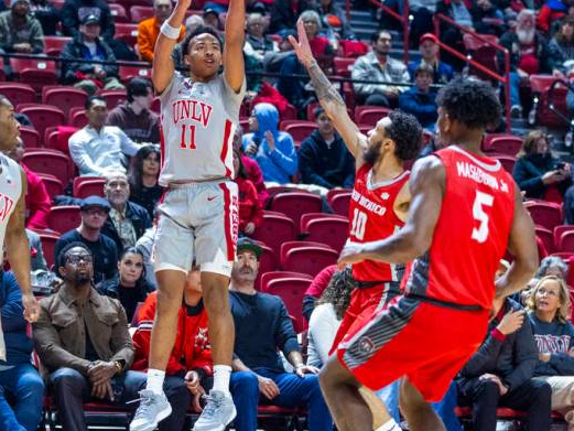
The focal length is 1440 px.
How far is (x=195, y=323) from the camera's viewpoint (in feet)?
30.7

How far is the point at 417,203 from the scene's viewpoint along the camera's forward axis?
5584 mm

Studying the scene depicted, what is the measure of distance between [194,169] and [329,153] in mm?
5696

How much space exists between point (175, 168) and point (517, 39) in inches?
432

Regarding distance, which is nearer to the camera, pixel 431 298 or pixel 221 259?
pixel 431 298

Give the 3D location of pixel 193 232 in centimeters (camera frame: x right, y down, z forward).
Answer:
(-51, 9, 777)

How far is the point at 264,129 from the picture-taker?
13.0 meters

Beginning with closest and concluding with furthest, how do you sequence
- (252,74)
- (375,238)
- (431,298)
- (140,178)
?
1. (431,298)
2. (375,238)
3. (140,178)
4. (252,74)

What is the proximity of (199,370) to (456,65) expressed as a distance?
9.35 m

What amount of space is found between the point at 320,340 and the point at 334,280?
1108 millimetres

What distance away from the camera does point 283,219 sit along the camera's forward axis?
39.3 ft

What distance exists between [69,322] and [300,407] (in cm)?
162

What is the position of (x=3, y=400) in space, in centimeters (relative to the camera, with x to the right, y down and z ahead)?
(-172, 112, 871)

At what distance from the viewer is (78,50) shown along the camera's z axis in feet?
49.1

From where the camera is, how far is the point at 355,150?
24.6 ft

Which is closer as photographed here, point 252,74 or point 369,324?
point 369,324

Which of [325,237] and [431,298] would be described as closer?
[431,298]

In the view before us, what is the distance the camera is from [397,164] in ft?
23.6

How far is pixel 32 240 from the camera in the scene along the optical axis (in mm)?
10311

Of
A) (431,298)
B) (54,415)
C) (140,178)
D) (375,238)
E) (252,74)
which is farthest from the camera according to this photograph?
(252,74)

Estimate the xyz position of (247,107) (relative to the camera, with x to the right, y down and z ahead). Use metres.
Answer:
(-0.39, -1.07, 14.23)

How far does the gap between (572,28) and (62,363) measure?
33.8 feet

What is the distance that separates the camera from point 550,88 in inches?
625
